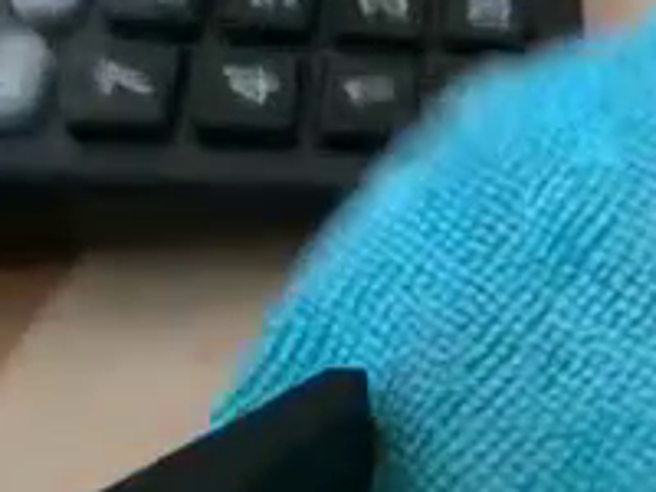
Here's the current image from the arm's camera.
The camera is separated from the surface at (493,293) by 0.10 m.
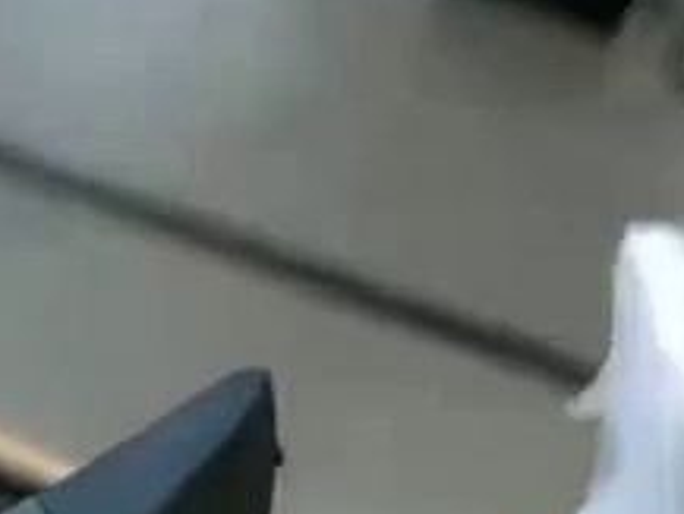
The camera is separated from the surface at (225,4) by 2.22 m.
